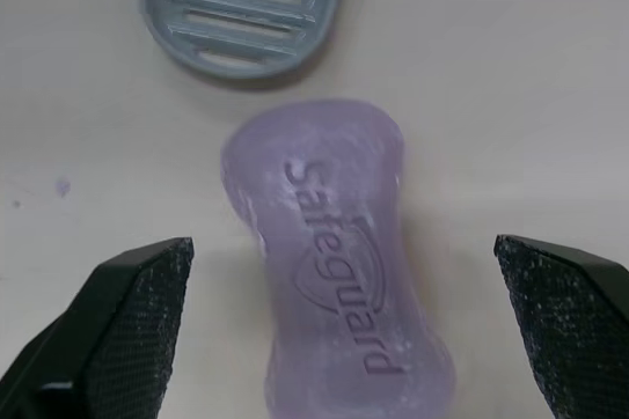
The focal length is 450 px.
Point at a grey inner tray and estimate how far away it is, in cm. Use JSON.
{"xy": [238, 8], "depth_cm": 13.4}
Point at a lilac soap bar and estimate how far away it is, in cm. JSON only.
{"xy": [361, 373], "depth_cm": 9.7}
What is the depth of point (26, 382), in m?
0.06
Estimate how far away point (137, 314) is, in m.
0.07
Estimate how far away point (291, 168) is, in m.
0.11
